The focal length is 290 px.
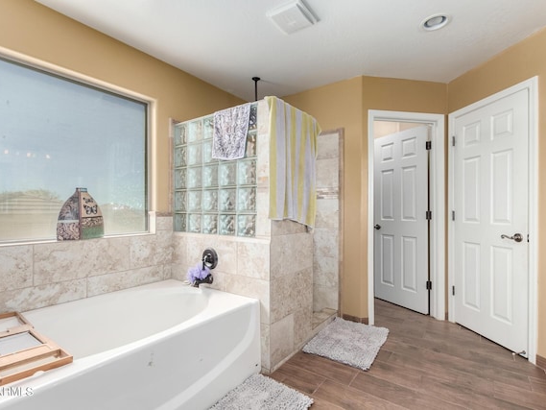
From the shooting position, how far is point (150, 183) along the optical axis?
2.47 meters

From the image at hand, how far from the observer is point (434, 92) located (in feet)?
9.44

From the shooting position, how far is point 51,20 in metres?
1.85

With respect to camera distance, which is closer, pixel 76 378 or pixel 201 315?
pixel 76 378

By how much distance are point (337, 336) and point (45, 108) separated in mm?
2744

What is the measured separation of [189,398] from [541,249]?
2.45 m

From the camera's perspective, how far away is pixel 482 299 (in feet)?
8.16

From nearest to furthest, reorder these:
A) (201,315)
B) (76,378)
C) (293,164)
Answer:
1. (76,378)
2. (201,315)
3. (293,164)

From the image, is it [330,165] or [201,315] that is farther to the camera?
[330,165]

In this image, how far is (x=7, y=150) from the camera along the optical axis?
1.74 meters

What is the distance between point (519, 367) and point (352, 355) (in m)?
1.14

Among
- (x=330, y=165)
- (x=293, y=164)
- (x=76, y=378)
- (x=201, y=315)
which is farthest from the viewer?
(x=330, y=165)

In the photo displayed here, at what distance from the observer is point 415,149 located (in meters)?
3.10

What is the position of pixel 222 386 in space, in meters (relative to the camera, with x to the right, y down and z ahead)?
(-0.29, 1.04, 1.65)

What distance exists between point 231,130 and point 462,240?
2.32 metres

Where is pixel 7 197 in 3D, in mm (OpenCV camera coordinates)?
(-1612, -47, 1743)

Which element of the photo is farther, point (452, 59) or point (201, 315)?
point (452, 59)

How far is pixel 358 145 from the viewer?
2791 millimetres

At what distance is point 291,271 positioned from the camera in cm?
212

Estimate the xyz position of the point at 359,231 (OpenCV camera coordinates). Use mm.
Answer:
(834, 260, 2783)

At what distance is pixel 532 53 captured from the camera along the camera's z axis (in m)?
2.08

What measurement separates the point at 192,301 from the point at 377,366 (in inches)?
55.0

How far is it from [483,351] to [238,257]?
80.0 inches
